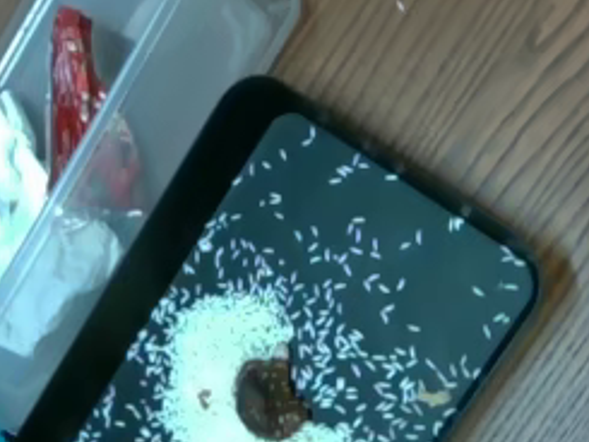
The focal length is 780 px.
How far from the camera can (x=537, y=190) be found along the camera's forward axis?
0.372 metres

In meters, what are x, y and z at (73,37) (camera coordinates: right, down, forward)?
(-0.130, -0.108, 0.450)

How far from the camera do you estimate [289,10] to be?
0.429 meters

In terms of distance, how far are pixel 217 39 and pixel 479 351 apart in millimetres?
203

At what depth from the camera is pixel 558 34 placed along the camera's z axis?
1.230 ft

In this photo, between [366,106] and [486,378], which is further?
[366,106]

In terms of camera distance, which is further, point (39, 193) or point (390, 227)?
point (39, 193)

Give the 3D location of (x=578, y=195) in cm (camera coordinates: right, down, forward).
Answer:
(13.1, -1.2, 36.5)

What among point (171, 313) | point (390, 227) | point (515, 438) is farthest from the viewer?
point (171, 313)

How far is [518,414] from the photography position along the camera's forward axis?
36.6 centimetres

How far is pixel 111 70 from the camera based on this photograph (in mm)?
471

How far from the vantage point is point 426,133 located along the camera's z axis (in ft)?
1.309

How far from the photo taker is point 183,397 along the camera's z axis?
436 mm

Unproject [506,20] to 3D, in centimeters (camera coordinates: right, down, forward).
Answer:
(10.6, -10.1, 38.7)

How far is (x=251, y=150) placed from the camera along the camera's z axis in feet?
1.426

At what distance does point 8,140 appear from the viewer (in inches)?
19.12

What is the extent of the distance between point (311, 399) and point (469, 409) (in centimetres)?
8.0

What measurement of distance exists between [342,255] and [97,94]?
17.3 cm

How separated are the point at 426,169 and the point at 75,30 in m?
0.220

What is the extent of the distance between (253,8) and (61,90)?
0.129 m

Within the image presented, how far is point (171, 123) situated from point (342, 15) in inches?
4.39

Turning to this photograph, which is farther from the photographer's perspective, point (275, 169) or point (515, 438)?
point (275, 169)

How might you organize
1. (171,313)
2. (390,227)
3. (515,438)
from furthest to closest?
(171,313), (390,227), (515,438)
